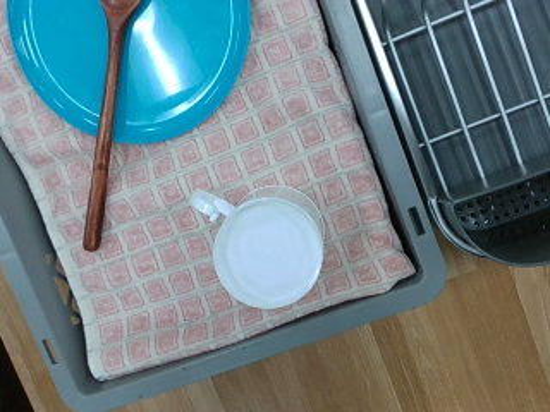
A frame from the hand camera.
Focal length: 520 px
Kindly provide the distance between the spot at (198,270) and the spot at (19,210). Answer in cm. Round it.
14 centimeters.

Kindly provide the distance between the spot at (243,127) and the spot at (329,30). Answer in cm. Round it.
9 centimeters.

Kindly provide the distance between the spot at (136,84) and the spot at (533,290). Answer in cm. Round it.
38 centimeters.

Tell me how far into the scene the spot at (136,84) sits, measured from the camera. Answer in cm. Round it.
38 centimeters.

